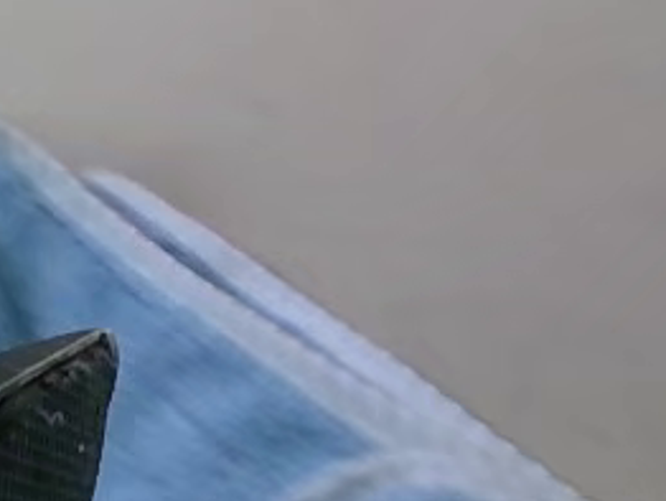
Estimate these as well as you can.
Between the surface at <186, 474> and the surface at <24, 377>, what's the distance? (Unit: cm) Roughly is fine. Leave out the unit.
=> 10
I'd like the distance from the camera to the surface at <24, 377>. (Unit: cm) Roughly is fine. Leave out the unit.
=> 8
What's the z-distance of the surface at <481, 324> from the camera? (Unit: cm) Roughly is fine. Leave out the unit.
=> 20
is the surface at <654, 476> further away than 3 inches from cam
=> Yes
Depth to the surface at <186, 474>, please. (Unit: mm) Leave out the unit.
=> 181
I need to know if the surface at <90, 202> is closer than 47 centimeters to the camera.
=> Yes
